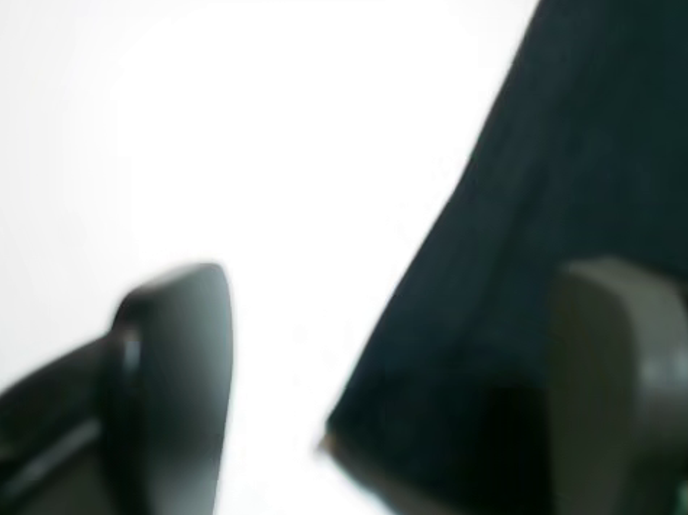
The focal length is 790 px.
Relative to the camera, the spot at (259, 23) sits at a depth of 192 millimeters.
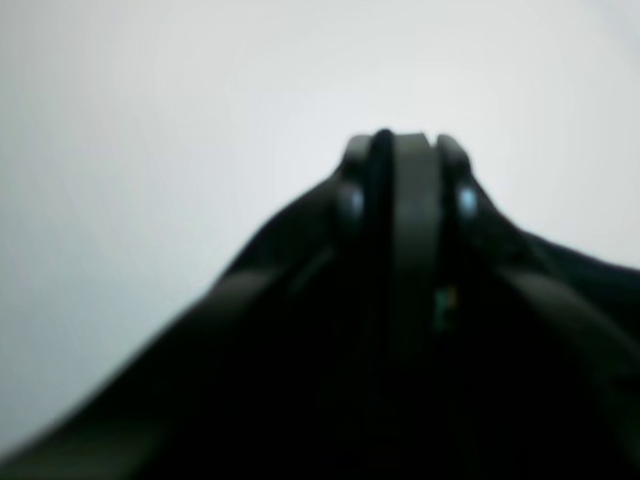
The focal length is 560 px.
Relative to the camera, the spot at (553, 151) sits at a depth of 205 millimeters.
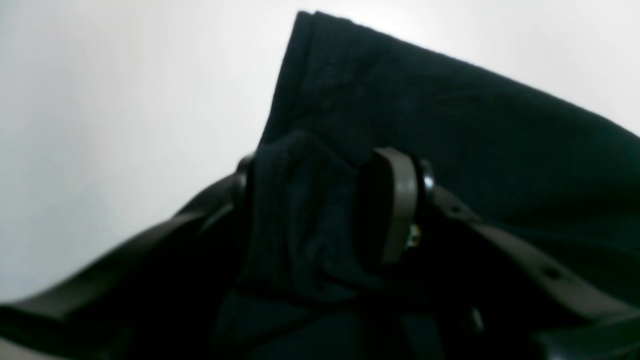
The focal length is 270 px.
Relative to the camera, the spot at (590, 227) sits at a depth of 133 millimeters.
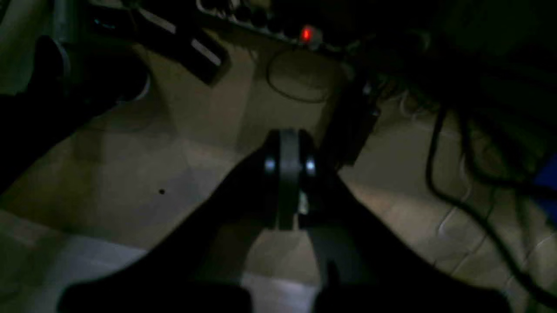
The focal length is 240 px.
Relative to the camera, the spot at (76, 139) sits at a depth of 844 millimeters.
